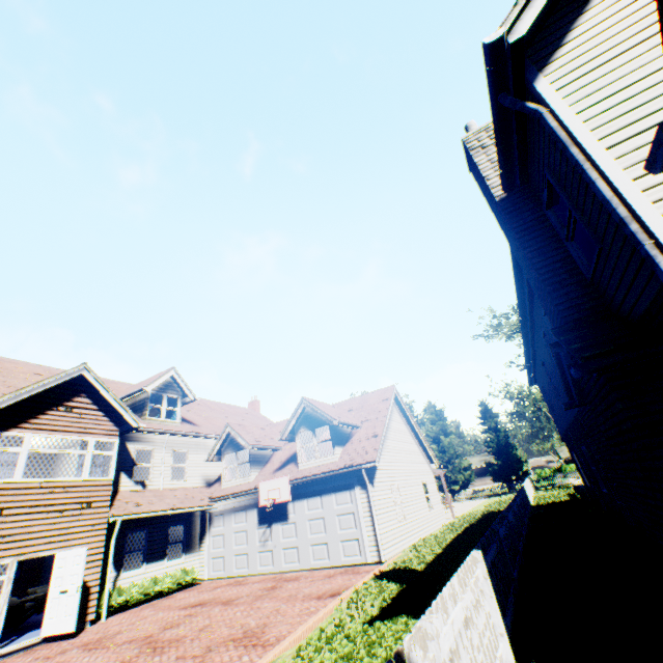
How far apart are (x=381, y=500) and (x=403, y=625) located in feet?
25.9

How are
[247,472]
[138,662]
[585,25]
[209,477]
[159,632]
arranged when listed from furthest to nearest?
1. [247,472]
2. [209,477]
3. [159,632]
4. [138,662]
5. [585,25]

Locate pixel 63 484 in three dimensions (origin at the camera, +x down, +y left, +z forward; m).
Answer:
(5.57, 9.76, 12.09)

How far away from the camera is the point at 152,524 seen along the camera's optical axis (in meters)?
15.3

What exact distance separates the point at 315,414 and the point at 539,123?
45.9ft

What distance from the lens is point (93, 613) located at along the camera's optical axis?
37.7 ft

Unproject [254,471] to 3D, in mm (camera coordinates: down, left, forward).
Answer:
(7252, 3971, 17125)

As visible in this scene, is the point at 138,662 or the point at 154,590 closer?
the point at 138,662

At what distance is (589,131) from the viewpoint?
149 inches

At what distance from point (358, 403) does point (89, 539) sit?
1337 cm

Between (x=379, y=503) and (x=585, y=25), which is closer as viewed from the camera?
(x=585, y=25)

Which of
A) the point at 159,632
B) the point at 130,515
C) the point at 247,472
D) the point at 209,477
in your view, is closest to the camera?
the point at 159,632

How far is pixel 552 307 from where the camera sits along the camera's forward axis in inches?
214

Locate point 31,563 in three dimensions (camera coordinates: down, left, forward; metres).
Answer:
(13.04, 16.80, 18.58)

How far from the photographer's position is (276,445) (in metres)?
18.6

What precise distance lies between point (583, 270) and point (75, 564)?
16.3 metres

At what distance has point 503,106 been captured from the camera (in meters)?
4.78

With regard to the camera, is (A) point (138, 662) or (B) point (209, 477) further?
(B) point (209, 477)

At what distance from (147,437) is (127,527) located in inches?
154

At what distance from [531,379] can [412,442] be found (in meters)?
7.98

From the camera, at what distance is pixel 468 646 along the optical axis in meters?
3.35

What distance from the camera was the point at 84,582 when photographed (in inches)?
456

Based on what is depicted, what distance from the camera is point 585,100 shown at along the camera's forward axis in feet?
12.9
